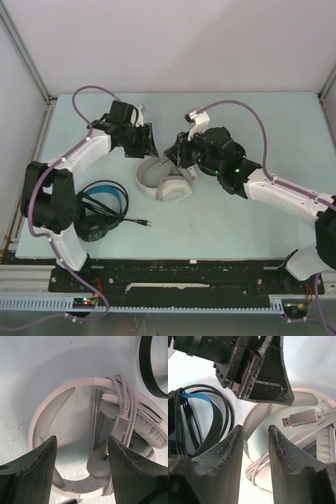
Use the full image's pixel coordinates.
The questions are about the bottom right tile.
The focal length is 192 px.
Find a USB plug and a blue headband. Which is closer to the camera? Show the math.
USB plug: pixel (299, 418), depth ≈ 25.5 cm
Blue headband: pixel (199, 396), depth ≈ 41.8 cm
Depths: 25.5 < 41.8
Closer to the camera: USB plug
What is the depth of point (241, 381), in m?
0.20
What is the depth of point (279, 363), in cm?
21.4
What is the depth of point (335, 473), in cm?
3.3
